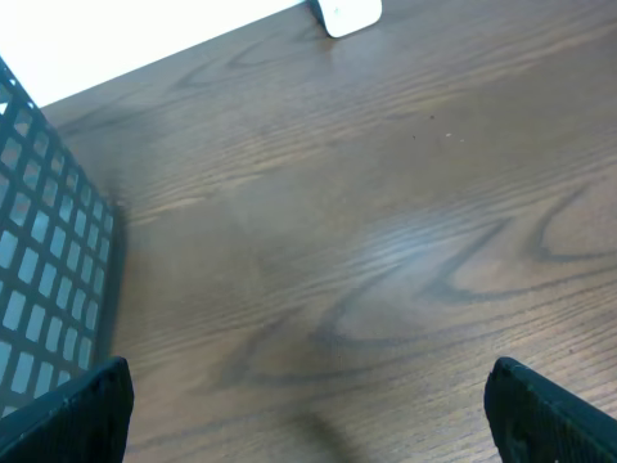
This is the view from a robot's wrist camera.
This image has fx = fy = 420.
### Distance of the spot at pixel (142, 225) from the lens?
49.4 cm.

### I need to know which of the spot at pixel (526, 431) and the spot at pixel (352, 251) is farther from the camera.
The spot at pixel (352, 251).

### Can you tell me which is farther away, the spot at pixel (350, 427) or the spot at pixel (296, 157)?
The spot at pixel (296, 157).

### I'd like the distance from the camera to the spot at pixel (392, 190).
45.0 cm.

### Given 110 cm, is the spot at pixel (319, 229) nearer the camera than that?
Yes.

